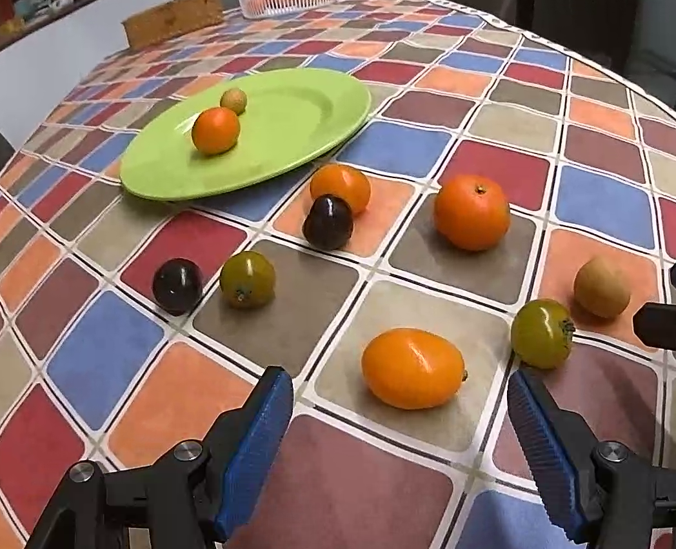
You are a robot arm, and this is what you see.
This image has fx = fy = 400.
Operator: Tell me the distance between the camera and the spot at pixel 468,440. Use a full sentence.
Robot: The camera sees the spot at pixel 468,440 at a depth of 5 in.
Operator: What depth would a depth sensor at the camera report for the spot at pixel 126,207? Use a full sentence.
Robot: The scene depth at the spot at pixel 126,207 is 11 in.
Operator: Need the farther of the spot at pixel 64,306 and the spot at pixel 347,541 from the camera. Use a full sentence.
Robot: Of the spot at pixel 64,306 and the spot at pixel 347,541, the more distant from the viewpoint is the spot at pixel 64,306.
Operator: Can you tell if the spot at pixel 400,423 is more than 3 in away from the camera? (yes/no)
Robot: Yes.
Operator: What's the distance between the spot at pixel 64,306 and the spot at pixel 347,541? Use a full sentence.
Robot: Measured in 3D, the distance from the spot at pixel 64,306 to the spot at pixel 347,541 is 9 in.
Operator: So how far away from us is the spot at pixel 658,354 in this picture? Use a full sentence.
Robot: The image puts the spot at pixel 658,354 at a depth of 5 in.
